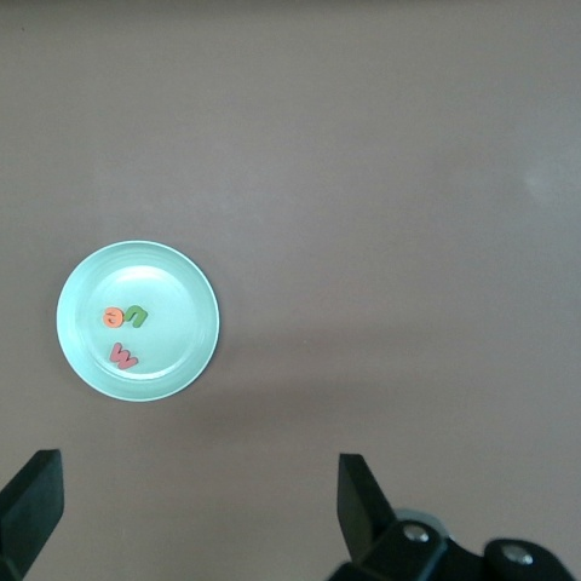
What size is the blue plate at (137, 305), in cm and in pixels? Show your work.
Real size ≈ 19.7 cm
Opposite edges: (57, 321), (218, 321)
Size in the image = 218 - 57 = 161 px
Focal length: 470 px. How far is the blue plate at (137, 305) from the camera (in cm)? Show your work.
Distance = focal length × real size / size in the image = 470 × 19.7 / 161 = 57.5 cm
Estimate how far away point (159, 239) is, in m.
0.589
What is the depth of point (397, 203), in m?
0.586
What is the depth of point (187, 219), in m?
0.588
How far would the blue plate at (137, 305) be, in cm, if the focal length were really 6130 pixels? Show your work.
Distance = focal length × real size / size in the image = 6130 × 19.7 / 161 = 750.1 cm
